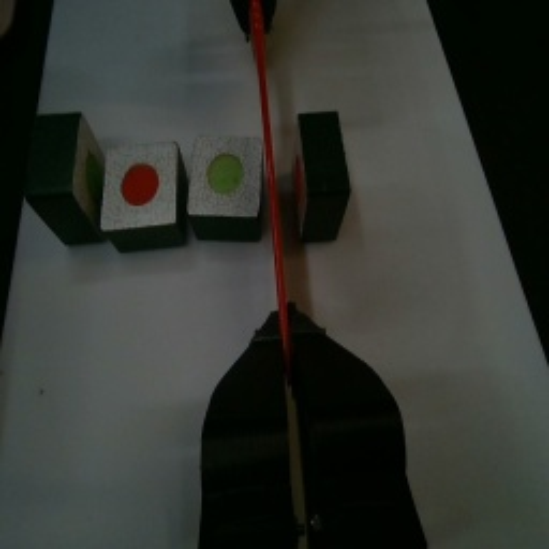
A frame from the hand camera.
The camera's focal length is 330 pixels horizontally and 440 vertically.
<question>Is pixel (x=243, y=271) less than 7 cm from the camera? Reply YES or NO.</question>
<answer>NO</answer>
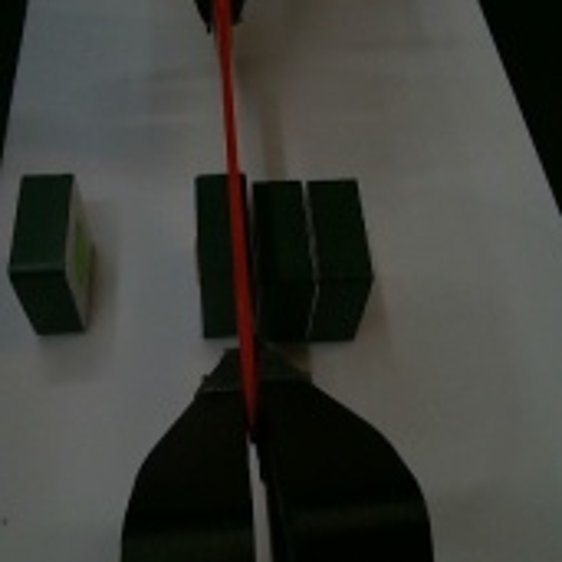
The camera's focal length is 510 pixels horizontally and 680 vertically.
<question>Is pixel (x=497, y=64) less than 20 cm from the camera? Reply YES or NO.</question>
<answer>NO</answer>
